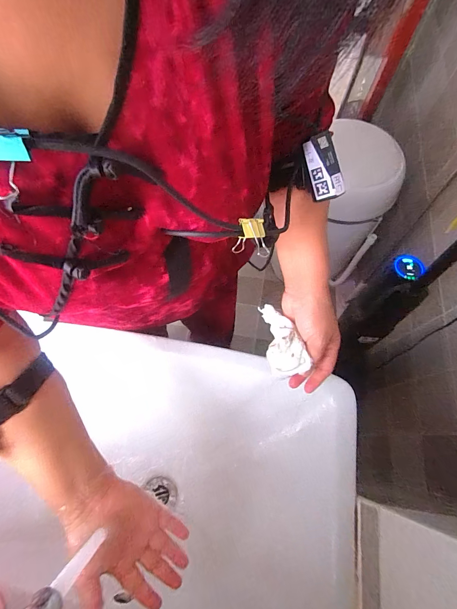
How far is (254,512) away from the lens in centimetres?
50.1

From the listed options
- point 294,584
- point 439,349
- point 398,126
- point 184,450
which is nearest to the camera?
point 294,584

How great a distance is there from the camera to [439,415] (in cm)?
78.0

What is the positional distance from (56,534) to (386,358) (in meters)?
0.961

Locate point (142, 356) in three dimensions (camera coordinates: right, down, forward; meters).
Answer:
(-0.143, 0.087, 0.502)

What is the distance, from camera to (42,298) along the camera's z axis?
23.8 centimetres

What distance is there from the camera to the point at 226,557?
19.09 inches

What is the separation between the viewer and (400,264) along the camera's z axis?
69.2cm

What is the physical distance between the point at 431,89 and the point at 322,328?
4.063 ft

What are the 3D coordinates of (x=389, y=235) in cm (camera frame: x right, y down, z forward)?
(58.2, -24.9, 108.8)

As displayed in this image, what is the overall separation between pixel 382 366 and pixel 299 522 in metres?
0.684

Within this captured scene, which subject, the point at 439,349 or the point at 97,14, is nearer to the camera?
the point at 97,14

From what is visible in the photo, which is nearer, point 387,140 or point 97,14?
point 97,14

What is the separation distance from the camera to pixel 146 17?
0.155 metres

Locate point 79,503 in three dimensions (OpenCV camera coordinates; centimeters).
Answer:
(-16.0, 21.4, 32.3)

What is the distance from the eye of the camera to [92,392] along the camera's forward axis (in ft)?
1.556

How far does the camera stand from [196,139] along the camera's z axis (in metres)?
0.207

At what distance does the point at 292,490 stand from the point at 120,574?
267 millimetres

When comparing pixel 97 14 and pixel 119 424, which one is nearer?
pixel 97 14

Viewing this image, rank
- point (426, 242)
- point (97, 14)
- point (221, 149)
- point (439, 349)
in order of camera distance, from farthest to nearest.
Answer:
point (426, 242)
point (439, 349)
point (221, 149)
point (97, 14)

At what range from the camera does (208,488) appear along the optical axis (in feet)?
1.762

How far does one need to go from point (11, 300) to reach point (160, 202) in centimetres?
14.2

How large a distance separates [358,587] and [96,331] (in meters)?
0.508
